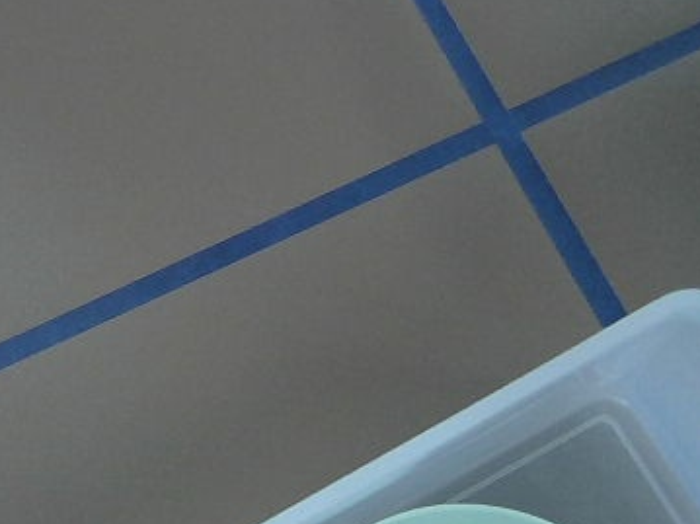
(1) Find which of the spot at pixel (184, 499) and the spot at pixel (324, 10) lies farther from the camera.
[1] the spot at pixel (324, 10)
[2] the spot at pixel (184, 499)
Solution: [1]
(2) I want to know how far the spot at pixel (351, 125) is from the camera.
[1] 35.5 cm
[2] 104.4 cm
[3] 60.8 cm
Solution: [1]
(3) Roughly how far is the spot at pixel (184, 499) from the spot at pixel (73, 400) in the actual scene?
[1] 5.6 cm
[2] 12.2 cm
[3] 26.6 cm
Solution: [1]
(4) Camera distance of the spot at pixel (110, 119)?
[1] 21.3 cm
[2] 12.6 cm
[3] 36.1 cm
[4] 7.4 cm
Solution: [3]
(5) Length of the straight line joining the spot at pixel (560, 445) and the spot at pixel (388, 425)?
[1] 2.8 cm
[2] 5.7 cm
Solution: [2]
